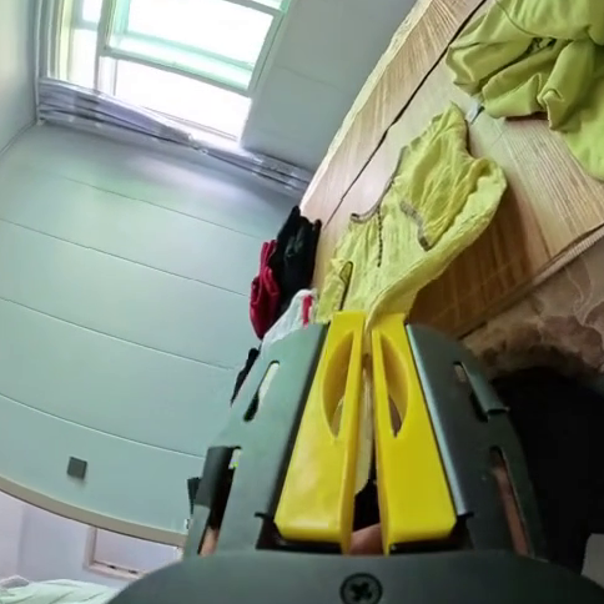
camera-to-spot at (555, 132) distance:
0.3 metres.
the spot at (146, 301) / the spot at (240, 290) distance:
0.8 metres.
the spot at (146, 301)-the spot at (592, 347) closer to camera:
The spot at (592, 347).
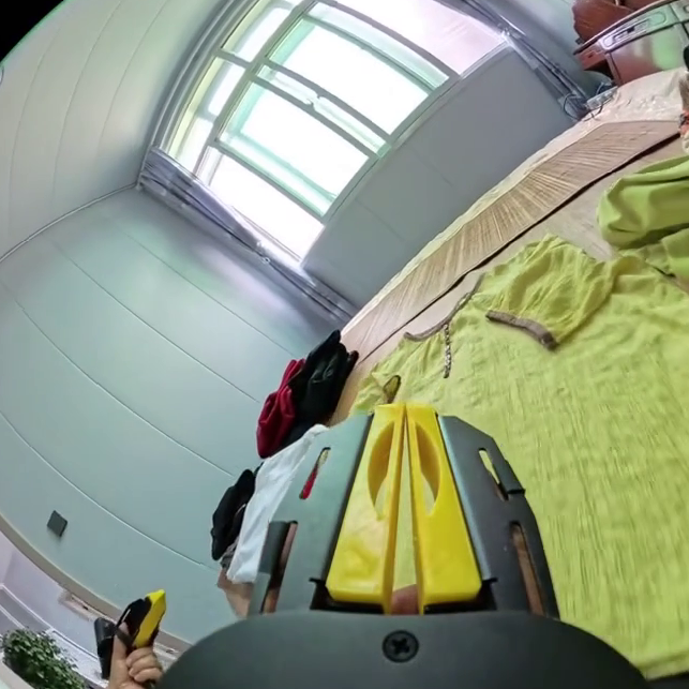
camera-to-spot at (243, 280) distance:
3.3 metres.
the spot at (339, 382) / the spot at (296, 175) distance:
2.6 metres.
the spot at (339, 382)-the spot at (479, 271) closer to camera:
The spot at (479, 271).
